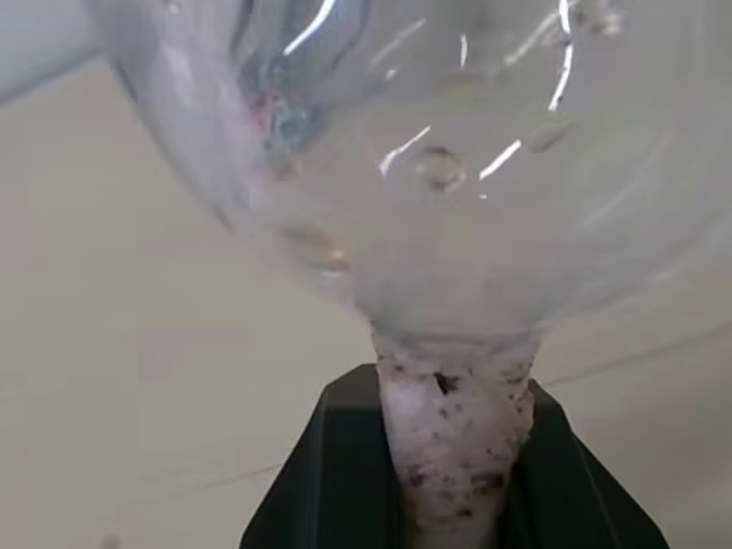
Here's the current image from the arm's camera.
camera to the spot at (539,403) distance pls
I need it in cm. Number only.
7.6
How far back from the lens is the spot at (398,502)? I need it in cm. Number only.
6.4
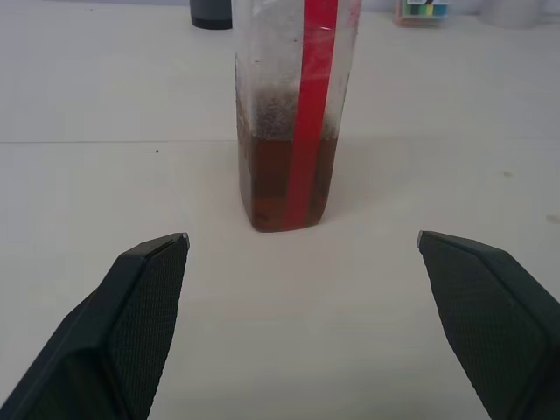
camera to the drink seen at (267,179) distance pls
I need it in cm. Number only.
16.6
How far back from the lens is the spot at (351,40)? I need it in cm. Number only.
13.7
